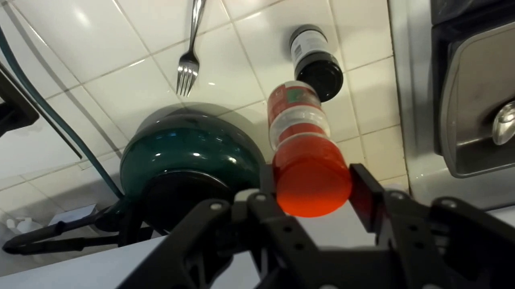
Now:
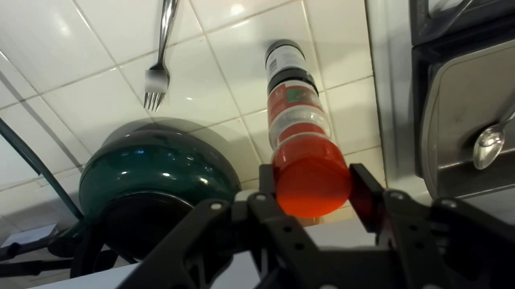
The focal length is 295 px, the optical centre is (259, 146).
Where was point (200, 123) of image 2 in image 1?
[227, 106]
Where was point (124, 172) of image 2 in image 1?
[158, 154]
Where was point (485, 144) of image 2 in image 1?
[504, 120]
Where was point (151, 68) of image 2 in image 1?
[182, 56]
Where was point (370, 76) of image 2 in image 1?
[390, 56]
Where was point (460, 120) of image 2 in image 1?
[479, 97]
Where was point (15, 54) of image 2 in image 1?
[59, 47]
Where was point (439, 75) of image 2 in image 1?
[459, 52]
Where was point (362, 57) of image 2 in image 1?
[383, 38]
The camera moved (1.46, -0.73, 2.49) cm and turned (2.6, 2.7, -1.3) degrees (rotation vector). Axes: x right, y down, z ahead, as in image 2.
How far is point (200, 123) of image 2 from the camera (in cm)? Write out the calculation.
In image 1: (227, 106)
Lens distortion: small
With the camera's turn undone = (227, 106) rotated by (-2.6, -2.7, 1.3) degrees = (214, 118)
Disparity in x = 214 − 200 = 14 px
Pixels from centre = 214 − 259 = -45 px
Depth = (focal length × move right − pixels from centre × move ahead) / disparity = (295 × 1.46 − (-45) × 2.49) / 14 = (430.7 − (-112.05)) / 14 = 542.75 / 14 = 38.8 cm
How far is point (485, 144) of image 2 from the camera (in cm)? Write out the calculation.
In image 1: (504, 120)
Lens distortion: small
With the camera's turn undone = (504, 120) rotated by (-2.6, -2.7, 1.3) degrees = (481, 139)
Disparity in y = 139 − 144 = -5 px, too small to triangulate
Depth ≈ 38.5 cm
